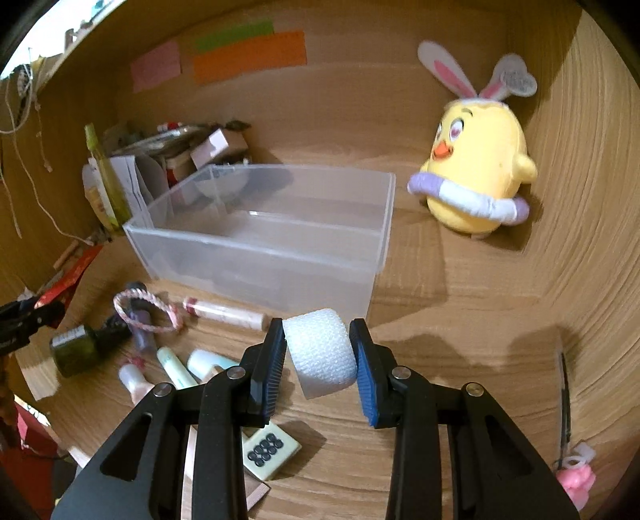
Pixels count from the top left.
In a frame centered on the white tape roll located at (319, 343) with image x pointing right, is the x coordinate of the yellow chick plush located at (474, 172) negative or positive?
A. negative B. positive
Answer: B
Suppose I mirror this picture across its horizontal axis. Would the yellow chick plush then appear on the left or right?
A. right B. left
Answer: A
